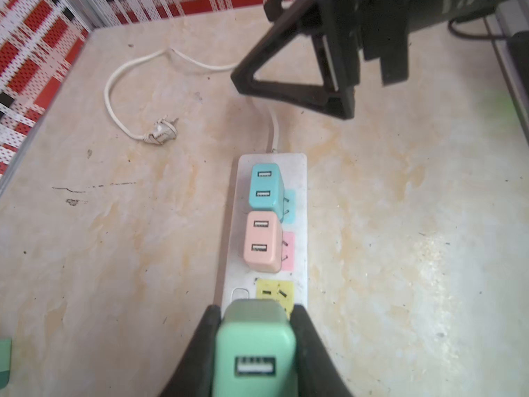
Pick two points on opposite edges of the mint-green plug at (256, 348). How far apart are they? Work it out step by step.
True size ≈ 2.4 cm
Edge pixels: (215, 348), (295, 348)
Size in the image = 295 − 215 = 80 px
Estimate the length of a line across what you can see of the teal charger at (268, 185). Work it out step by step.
True size ≈ 4.1 cm
Edge pixels: (266, 210), (271, 163)
Size in the image = √((271 − 266)² + (210 − 163)²) = 47 px
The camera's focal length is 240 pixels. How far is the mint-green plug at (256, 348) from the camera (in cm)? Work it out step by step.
Distance = focal length × true size / size in the image = 240 × 2.4 / 80 = 7.2 cm
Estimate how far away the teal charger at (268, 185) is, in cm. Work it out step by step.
Distance = focal length × true size / size in the image = 240 × 4.1 / 47 = 20.9 cm
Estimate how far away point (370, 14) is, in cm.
11.2
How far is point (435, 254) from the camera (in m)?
0.22
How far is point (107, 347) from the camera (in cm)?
25.0
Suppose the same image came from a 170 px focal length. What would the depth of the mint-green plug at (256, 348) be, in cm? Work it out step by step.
Distance = focal length × true size / size in the image = 170 × 2.4 / 80 = 5.1 cm
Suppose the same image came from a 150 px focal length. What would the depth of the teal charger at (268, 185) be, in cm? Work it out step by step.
Distance = focal length × true size / size in the image = 150 × 4.1 / 47 = 13.1 cm
